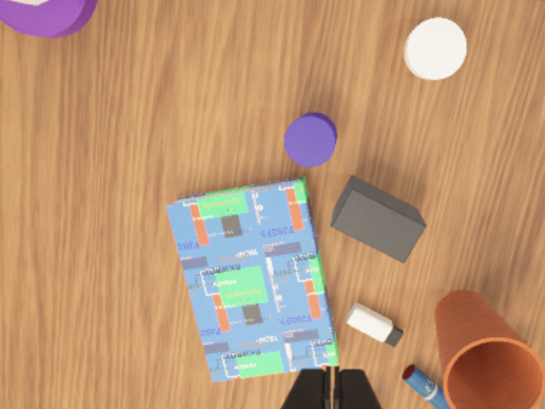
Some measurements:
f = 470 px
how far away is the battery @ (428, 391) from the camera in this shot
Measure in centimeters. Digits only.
43.4

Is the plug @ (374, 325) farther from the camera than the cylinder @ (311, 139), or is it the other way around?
plug

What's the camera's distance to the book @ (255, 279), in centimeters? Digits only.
42.6

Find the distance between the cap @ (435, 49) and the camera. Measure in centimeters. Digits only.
35.0

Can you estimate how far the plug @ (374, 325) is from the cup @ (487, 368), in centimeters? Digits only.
10.4

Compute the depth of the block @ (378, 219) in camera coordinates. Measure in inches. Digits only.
14.2

